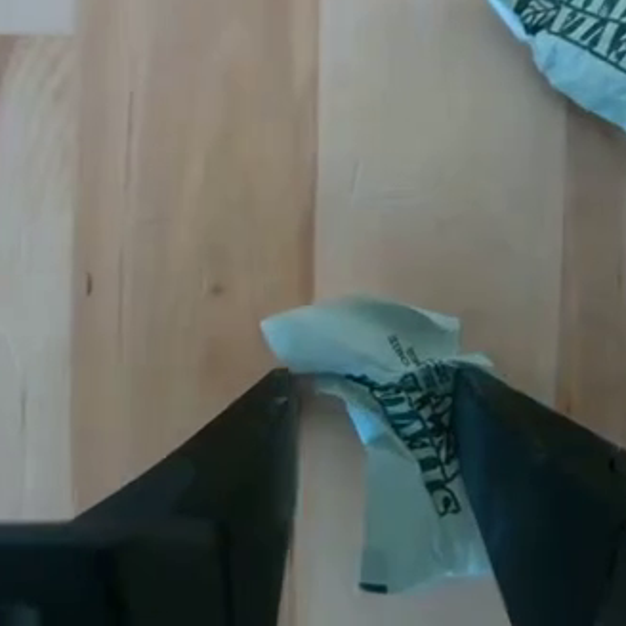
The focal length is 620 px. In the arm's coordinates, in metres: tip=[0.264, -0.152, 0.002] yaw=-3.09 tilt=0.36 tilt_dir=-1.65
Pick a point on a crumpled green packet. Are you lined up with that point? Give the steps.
Crumpled green packet: pixel (399, 445)
Going straight down, the gripper lands at: (381, 396)
Offset right in the picture ≈ 0.003 m
Offset up in the picture ≈ -0.008 m
Picture right, in the arm's axes = (cos(yaw), sin(yaw)) = (cos(-3.09), sin(-3.09)) = (-0.999, -0.052)
Picture up, in the arm's axes = (-sin(yaw), cos(yaw)) = (0.052, -0.999)
Move = offset right · picture right + offset up · picture up = 0.003 · (-0.999, -0.052) + (-0.008) · (0.052, -0.999) = (-0.003, 0.008) m
New position = tip + move = (0.264, -0.152) + (-0.003, 0.008) = (0.261, -0.144) m
Length of the move = √((-0.003)² + 0.008²) = 0.009 m
Lined up (within 0.02 m)? 0.009 < 0.02, so yes
